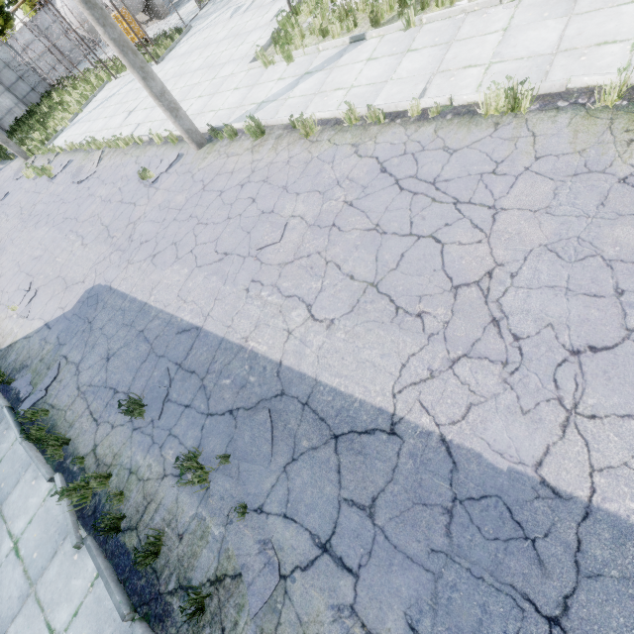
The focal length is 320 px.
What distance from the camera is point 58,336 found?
7730 mm

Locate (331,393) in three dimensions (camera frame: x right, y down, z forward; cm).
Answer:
(19, 100, 413)

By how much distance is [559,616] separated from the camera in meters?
2.49

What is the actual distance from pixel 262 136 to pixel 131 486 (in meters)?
8.08

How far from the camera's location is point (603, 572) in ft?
8.20

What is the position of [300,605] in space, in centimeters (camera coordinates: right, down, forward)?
(-17, 292, 321)

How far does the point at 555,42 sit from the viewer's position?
17.7 ft

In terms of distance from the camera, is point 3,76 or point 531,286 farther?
point 3,76

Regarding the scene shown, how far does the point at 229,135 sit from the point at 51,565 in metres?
9.65

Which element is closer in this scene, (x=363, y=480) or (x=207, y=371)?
(x=363, y=480)

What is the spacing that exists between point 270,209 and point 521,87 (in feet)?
15.0

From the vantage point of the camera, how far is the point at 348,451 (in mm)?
3715

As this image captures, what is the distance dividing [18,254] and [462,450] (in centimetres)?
1564

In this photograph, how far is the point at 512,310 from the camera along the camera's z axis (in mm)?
3686

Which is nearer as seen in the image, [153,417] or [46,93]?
[153,417]

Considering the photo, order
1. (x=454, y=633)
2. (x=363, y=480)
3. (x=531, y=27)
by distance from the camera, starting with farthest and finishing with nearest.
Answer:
(x=531, y=27)
(x=363, y=480)
(x=454, y=633)

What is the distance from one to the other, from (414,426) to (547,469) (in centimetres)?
122

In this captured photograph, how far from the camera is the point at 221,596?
355cm

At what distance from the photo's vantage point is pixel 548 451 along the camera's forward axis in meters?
2.97

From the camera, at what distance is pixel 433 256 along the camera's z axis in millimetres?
4457

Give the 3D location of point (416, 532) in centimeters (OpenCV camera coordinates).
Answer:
(97, 211, 310)

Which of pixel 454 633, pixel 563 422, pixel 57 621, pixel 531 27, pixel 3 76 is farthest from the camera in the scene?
pixel 3 76

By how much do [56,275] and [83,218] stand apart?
2.47 meters
